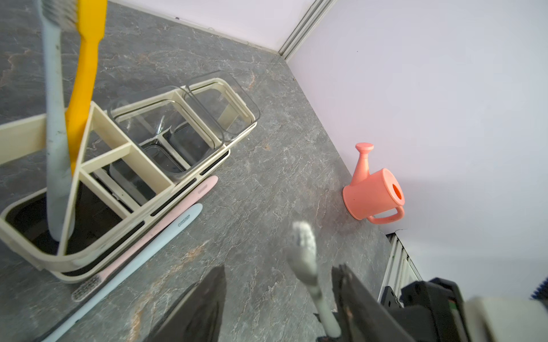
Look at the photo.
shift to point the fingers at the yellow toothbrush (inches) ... left: 3.8; up: 4.2
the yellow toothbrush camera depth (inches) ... 4.0
